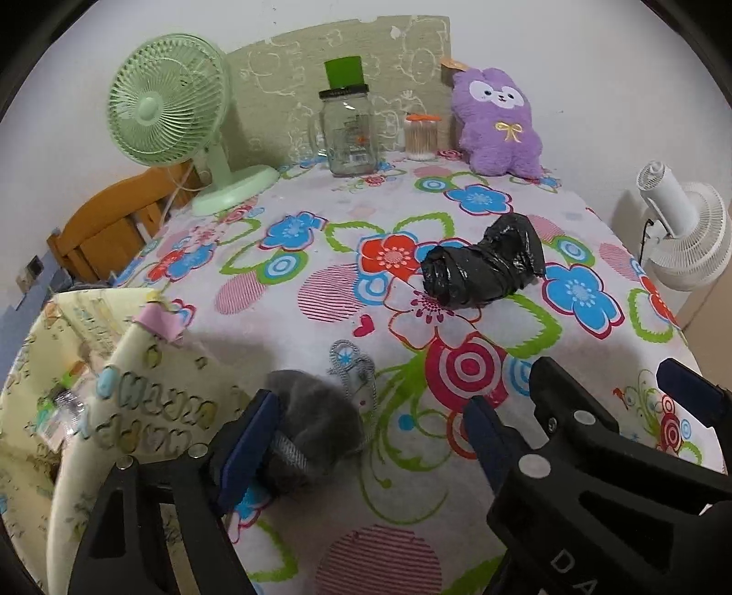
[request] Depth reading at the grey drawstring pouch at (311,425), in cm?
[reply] approx. 10.8 cm
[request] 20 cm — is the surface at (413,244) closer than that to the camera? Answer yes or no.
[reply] no
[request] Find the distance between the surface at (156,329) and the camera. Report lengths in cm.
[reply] approx. 7.2 cm
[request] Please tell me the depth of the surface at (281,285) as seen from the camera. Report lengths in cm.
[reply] approx. 22.1 cm
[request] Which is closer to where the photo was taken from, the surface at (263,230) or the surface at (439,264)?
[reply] the surface at (439,264)
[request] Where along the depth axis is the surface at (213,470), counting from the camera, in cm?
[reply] approx. 6.2 cm
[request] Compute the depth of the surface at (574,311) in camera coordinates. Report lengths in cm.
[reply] approx. 16.6 cm
